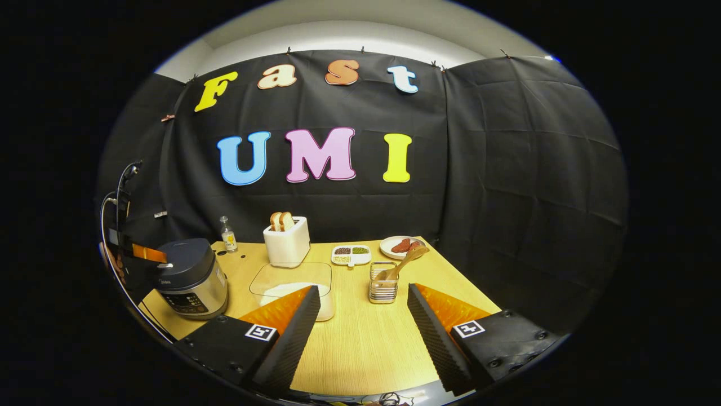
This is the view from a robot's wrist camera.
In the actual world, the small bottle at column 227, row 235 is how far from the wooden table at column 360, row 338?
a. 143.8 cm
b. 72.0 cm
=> b
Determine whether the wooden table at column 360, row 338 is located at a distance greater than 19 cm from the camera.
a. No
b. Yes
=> b
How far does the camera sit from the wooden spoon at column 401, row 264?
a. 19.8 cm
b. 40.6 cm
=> b
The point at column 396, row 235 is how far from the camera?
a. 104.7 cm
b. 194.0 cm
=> a
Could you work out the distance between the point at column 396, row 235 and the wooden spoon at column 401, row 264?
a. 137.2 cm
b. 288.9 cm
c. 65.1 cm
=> c
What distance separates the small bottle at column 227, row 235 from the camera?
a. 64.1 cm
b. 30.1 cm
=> a
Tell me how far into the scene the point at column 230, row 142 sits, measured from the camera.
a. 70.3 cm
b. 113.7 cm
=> a
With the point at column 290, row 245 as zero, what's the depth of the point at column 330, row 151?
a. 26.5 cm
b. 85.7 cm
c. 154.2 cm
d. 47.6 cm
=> a
